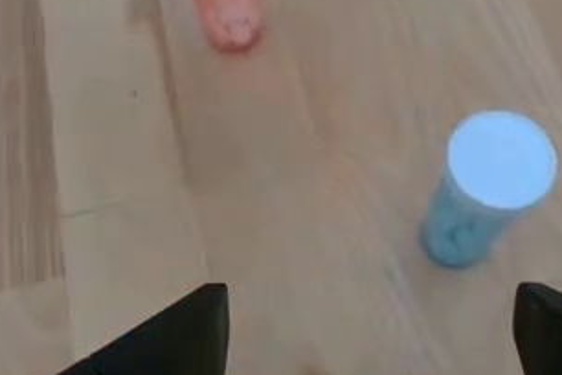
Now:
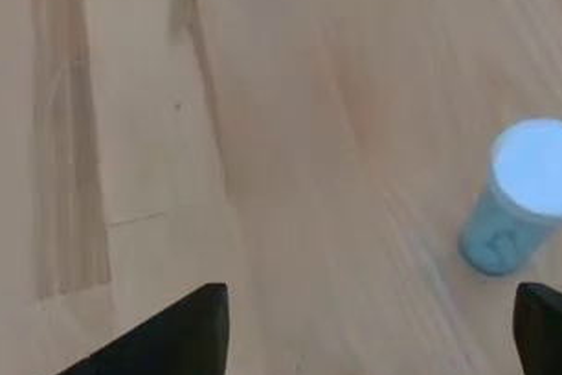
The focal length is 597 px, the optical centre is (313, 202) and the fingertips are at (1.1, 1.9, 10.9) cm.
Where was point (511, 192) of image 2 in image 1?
[463, 184]
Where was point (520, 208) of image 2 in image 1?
[473, 201]
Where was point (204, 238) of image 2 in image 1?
[163, 229]
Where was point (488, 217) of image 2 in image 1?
[447, 209]
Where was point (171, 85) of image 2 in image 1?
[128, 72]
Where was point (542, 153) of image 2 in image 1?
[497, 145]
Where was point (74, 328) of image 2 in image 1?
[26, 324]
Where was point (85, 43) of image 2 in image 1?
[40, 29]
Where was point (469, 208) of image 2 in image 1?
[430, 200]
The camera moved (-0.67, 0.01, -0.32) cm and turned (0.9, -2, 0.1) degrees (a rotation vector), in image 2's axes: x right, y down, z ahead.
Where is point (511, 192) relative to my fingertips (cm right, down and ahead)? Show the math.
In image 1: (463, 184)
Lens distortion: small
With the camera's turn undone = (463, 184) rotated by (-0.9, 2, -0.1) degrees = (485, 193)
Parallax in x = 485 - 511 = -26 px
Pixels from centre = 485 - 313 = 172 px
Depth = (focal length · move right - pixels from centre · move ahead) / parallax = (597 · (-0.67) - 172 · (-0.32)) / (-26) = (-399.99 - (-55.04)) / (-26) = -344.95 / (-26) = 13.3 cm
Right of the camera = (x - centre x) · depth / focal length = (511 - 313) · 13.3 / 597 = 4.4 cm
Down from the camera = (y - centre y) · depth / focal length = (192 - 202) · 13.3 / 597 = -0.2 cm
From the fingertips = (right, down, depth) - fingertips = (4.4, -0.2, 13.3) - (1.1, 1.9, 10.9) = (3.3, -2.1, 2.4) cm
If I closed now, would that point be between the fingertips? no
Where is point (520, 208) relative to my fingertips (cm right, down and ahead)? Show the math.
In image 1: (473, 201)
Lens distortion: small
With the camera's turn undone = (473, 201) rotated by (-0.9, 2, -0.1) degrees = (496, 210)
Parallax in x = 496 - 520 = -24 px
Pixels from centre = 496 - 313 = 183 px
Depth = (focal length · move right - pixels from centre · move ahead) / parallax = (597 · (-0.67) - 183 · (-0.32)) / (-24) = (-399.99 - (-58.56)) / (-24) = -341.43 / (-24) = 14.2 cm
Right of the camera = (x - centre x) · depth / focal length = (520 - 313) · 14.2 / 597 = 4.9 cm
Down from the camera = (y - centre y) · depth / focal length = (208 - 202) · 14.2 / 597 = 0.1 cm
From the fingertips = (right, down, depth) - fingertips = (4.9, 0.1, 14.2) - (1.1, 1.9, 10.9) = (3.8, -1.8, 3.3) cm
If I closed now, would that point be between the fingertips? no
